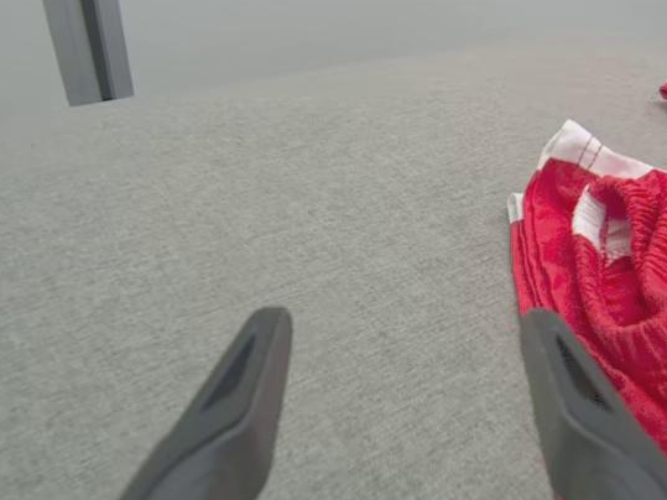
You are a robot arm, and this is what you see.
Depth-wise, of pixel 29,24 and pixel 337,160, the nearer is pixel 337,160.
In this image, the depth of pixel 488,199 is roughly 26.2 centimetres.
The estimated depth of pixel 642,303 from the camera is 18.7 centimetres.
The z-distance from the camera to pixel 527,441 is 16.4 centimetres.
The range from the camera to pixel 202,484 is 7.3 centimetres.
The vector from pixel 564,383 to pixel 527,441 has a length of 9.2 centimetres.
